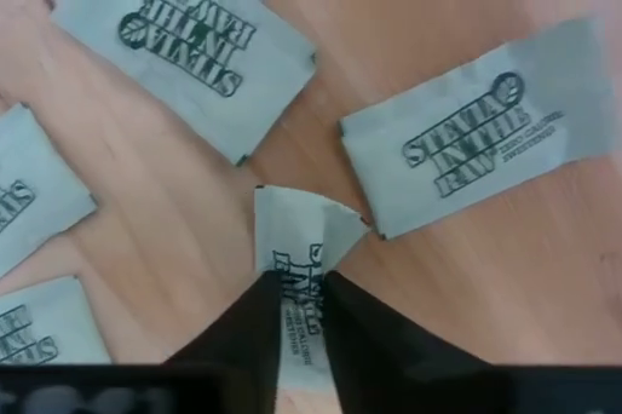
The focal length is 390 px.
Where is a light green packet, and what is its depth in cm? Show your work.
Position in the image: (512, 116)
Edge pixels: (358, 177), (608, 77)
Apparent span = √((608 − 358)² + (177 − 77)²) = 269 px
Physical span ≈ 6.6 cm
Distance = focal length × physical span ÷ apparent span = 390 × 6.6 ÷ 269 = 9.6 cm
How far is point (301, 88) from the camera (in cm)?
10.0
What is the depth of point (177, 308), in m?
0.113
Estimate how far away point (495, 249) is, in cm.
10.5
